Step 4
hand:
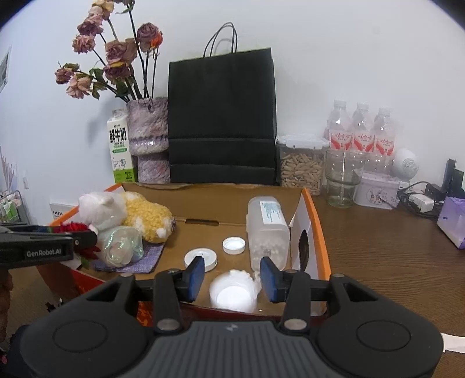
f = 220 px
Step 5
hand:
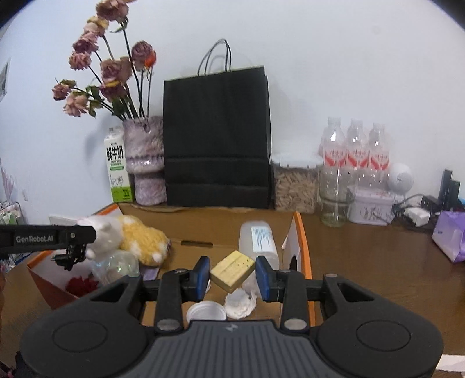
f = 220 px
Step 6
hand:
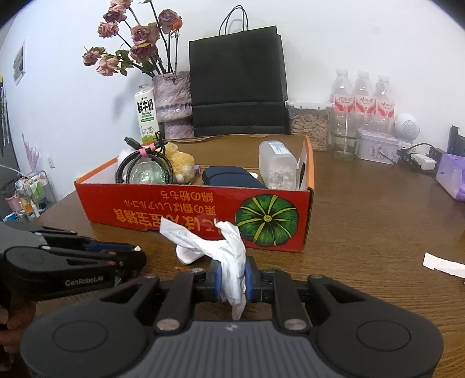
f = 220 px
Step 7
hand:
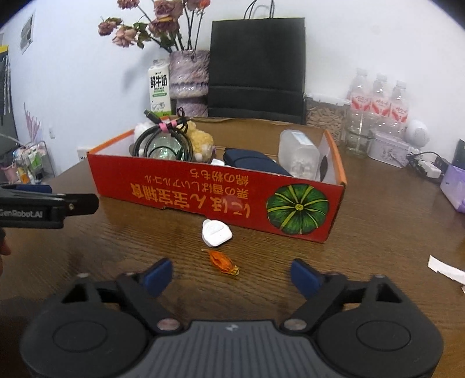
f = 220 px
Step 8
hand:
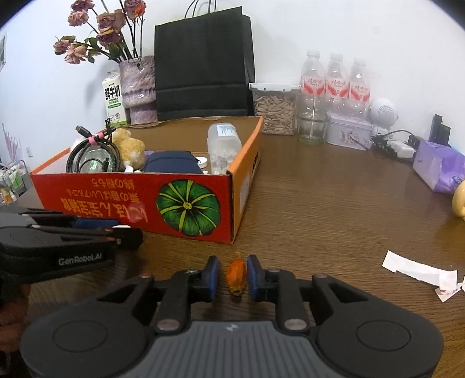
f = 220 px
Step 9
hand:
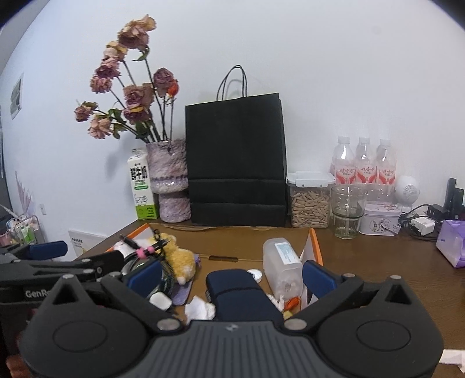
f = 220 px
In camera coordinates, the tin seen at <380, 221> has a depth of 42.9 cm.
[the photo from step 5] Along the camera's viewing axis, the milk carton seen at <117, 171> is 57.7 cm out.
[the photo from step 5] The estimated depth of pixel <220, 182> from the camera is 49.3 cm.
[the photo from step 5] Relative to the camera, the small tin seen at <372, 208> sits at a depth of 40.5 cm.
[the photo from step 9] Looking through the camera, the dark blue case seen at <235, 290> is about 25.4 cm away.
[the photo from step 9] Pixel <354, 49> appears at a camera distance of 41.1 cm.
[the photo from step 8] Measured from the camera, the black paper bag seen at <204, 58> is 42.6 cm away.
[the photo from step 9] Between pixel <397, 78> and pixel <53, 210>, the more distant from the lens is pixel <53, 210>.
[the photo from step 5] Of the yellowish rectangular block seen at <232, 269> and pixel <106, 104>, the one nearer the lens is the yellowish rectangular block seen at <232, 269>.
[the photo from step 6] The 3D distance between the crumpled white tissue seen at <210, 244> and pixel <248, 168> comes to 30.2 cm.
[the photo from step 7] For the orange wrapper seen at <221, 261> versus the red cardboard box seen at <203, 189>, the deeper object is the red cardboard box.
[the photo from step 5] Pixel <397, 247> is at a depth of 32.1 cm.
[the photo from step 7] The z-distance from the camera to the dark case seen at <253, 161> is 26.3 cm.
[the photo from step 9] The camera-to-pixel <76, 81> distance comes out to 71.0 cm.
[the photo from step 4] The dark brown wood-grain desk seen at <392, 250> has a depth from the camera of 26.6 cm.
